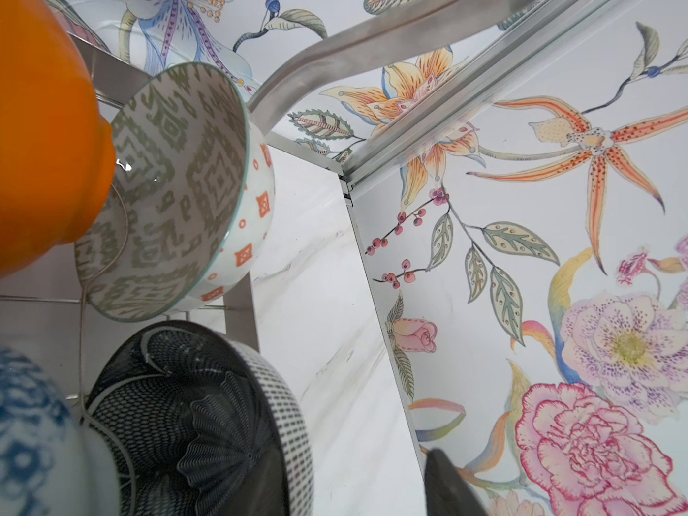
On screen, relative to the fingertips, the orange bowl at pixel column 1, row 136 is higher.
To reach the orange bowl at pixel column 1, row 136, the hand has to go left.
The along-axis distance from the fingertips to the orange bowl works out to 28 mm.
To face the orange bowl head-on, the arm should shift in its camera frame up.
